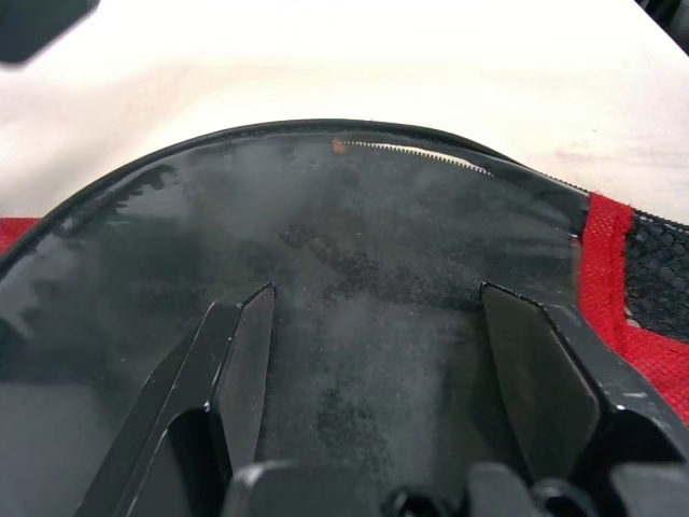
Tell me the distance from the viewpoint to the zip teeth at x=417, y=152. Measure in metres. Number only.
0.142
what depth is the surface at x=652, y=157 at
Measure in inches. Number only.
6.2
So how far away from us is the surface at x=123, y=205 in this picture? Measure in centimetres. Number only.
12.9
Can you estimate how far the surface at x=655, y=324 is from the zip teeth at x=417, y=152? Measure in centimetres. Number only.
8.3
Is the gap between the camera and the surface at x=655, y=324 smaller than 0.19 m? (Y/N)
Y
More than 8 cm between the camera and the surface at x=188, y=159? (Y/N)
Y
